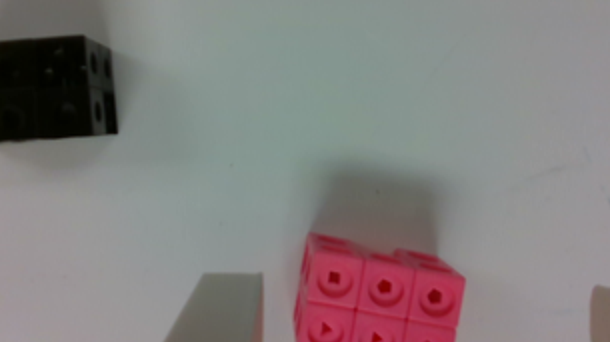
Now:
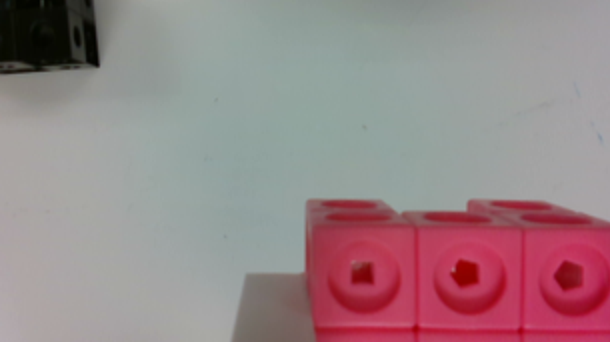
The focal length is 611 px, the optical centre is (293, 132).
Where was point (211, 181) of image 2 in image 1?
[226, 245]
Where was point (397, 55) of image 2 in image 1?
[409, 120]
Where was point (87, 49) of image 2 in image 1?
[106, 120]
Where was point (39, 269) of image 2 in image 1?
[57, 333]
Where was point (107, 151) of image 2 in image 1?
[124, 216]
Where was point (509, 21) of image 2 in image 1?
[519, 87]
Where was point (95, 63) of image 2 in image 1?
[113, 131]
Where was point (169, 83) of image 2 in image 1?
[185, 149]
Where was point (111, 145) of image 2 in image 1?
[128, 210]
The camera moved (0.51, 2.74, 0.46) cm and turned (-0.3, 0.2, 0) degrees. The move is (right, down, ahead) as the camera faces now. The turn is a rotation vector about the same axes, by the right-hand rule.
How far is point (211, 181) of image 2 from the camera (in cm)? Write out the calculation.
In image 1: (226, 245)
Lens distortion: small
Corrected for the turn = (226, 245) rotated by (0.3, -0.2, 0) degrees = (224, 242)
Shift in y = 242 - 181 = 61 px
Pixels from centre = 242 - 132 = 110 px
Depth = (focal length * move down - pixels from centre * move ahead) / shift = (611 * 2.74 - 110 * 0.46) / 61 = (1674.14 - 50.6) / 61 = 1623.54 / 61 = 26.6 cm
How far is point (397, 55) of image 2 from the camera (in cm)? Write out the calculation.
In image 1: (409, 120)
Lens distortion: small
Corrected for the turn = (409, 120) rotated by (0.3, -0.2, 0) degrees = (407, 117)
Shift in y = 117 - 55 = 62 px
Pixels from centre = 117 - 132 = -15 px
Depth = (focal length * move down - pixels from centre * move ahead) / shift = (611 * 2.74 - (-15) * 0.46) / 62 = (1674.14 - (-6.9)) / 62 = 1681.04 / 62 = 27.1 cm
